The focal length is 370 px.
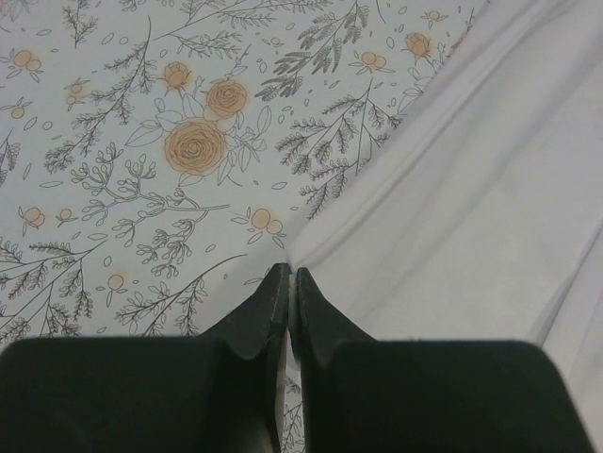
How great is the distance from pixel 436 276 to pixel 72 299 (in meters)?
0.219

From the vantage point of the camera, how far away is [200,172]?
0.773 feet

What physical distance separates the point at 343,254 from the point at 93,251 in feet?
0.498

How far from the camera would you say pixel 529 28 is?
26.9 cm

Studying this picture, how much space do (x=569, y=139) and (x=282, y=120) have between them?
19.7cm

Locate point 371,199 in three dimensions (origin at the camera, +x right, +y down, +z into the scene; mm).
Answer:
(49, -19, 234)

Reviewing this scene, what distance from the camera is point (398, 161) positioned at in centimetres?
24.0

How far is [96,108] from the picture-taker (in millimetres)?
245

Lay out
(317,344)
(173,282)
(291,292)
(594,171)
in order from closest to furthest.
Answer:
(317,344) → (291,292) → (173,282) → (594,171)

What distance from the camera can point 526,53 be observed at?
10.40 inches

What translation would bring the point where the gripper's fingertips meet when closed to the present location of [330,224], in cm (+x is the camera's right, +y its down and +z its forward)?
(2.4, -2.2, 7.8)

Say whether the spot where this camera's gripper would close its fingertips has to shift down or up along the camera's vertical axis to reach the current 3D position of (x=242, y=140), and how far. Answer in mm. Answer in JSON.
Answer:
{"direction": "up", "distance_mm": 77}

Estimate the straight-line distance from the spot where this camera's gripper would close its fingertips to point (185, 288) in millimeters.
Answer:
94

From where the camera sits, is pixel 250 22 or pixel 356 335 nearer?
pixel 356 335

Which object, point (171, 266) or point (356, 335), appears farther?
point (171, 266)

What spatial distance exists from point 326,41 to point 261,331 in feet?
0.790

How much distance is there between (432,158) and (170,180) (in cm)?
17.2

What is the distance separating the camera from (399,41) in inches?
10.37

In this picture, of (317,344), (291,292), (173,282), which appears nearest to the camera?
(317,344)

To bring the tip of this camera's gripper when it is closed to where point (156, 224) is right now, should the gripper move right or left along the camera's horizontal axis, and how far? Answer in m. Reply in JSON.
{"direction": "left", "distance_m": 0.083}

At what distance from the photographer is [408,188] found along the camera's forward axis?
0.239m

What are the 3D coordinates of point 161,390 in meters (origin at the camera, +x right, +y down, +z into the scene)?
(-0.011, 0.013, 0.030)

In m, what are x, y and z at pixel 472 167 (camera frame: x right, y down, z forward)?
(0.118, -0.041, 0.243)

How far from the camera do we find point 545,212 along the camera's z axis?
0.238 meters

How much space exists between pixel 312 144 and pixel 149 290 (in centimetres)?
13.5

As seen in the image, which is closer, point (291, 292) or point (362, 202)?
point (291, 292)

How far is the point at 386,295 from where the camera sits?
22.4cm
